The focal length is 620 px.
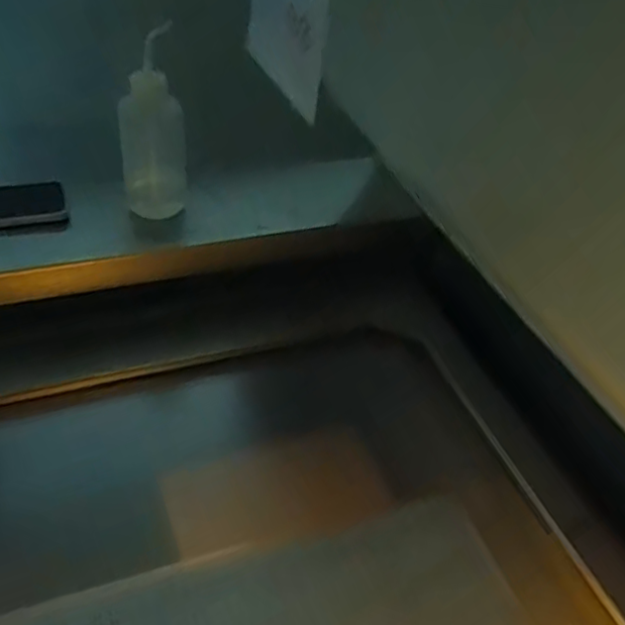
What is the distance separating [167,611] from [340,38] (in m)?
0.52

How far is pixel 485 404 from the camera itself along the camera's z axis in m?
0.75

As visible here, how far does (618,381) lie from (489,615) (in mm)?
277

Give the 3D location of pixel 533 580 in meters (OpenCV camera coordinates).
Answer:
(0.224, 0.272, 0.627)

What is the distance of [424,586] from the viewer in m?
0.59

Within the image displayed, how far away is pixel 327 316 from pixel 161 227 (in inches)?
9.09

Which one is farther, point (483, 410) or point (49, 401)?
point (483, 410)

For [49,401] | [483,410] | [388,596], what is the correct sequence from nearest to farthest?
[388,596], [49,401], [483,410]

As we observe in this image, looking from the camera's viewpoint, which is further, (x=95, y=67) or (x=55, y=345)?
(x=95, y=67)

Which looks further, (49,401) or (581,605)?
(49,401)

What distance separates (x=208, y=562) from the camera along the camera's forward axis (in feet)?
1.91

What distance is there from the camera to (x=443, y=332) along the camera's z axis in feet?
2.61

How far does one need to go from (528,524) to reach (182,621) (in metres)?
0.35

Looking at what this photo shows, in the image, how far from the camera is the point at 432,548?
0.62 metres

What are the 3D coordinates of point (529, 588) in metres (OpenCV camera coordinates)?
(0.219, 0.278, 0.624)

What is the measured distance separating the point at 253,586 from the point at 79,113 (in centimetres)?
75.1

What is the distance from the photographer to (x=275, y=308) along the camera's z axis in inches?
31.04

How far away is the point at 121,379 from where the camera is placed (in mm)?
707

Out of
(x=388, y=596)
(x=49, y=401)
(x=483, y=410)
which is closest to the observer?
(x=388, y=596)

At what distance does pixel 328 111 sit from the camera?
0.61 metres

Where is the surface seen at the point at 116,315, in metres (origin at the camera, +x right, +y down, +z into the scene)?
(-0.233, 0.004, 0.741)

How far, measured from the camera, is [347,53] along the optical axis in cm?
56.6

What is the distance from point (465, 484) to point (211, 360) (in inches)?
12.63
